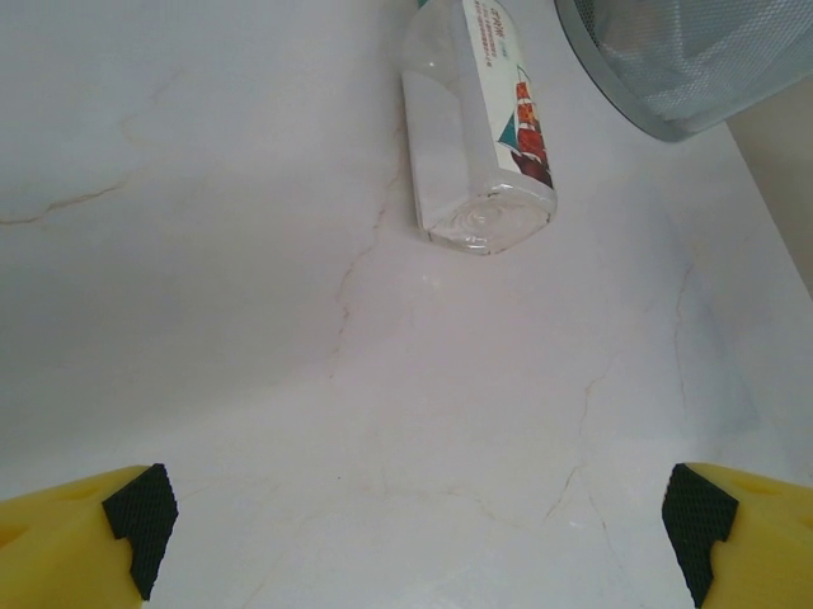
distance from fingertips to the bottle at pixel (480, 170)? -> approx. 16.4 cm
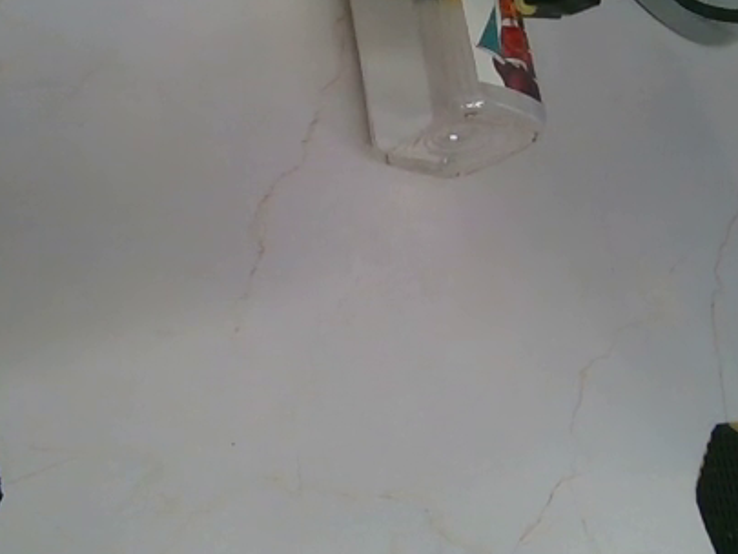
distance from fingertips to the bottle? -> approx. 18.9 cm
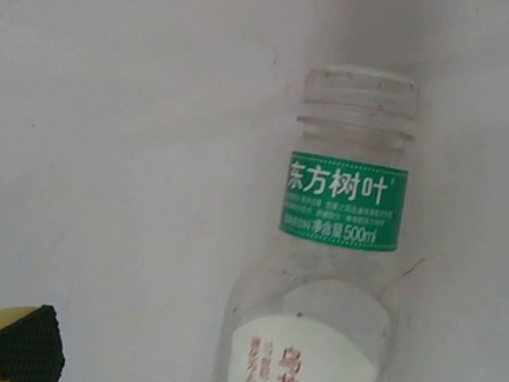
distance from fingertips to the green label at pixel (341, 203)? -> approx. 7.5 cm
